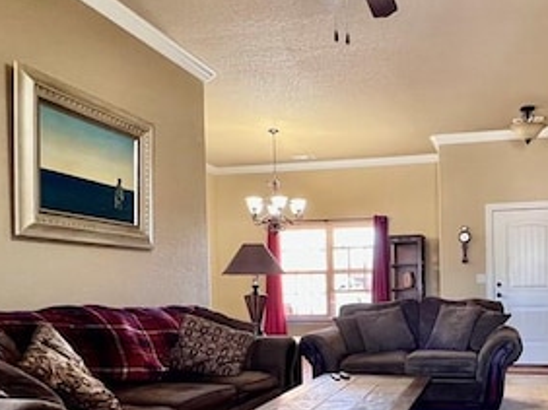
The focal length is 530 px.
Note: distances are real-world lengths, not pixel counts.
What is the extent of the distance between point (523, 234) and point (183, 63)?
13.1ft

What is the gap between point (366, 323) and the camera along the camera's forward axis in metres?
4.60

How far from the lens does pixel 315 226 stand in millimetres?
7776

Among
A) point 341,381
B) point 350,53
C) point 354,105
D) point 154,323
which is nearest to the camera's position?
point 341,381

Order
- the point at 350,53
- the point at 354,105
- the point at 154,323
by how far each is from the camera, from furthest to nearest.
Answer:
the point at 354,105 > the point at 350,53 > the point at 154,323

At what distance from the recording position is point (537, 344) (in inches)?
220

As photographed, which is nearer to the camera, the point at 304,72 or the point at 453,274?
the point at 304,72

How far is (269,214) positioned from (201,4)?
9.96ft

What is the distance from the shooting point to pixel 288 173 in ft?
26.5

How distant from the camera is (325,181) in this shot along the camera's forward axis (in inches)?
308

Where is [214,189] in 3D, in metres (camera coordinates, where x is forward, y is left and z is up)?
(8.61, 0.78, 0.17)

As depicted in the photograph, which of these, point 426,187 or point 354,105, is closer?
point 354,105

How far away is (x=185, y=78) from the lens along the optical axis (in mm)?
4798

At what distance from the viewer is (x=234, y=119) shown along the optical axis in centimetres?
626

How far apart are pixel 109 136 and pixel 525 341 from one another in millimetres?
4704

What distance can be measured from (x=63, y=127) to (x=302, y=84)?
7.13 feet

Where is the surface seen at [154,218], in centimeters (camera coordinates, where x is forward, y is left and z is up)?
(427, 81, -14)

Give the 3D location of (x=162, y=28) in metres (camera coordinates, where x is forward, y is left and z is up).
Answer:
(4.28, 0.69, 1.17)

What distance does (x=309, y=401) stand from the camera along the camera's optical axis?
2.63m

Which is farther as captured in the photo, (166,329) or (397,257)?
(397,257)

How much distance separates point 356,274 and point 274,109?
109 inches

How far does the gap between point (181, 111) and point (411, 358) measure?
2.66 m

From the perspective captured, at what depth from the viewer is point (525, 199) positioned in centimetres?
591
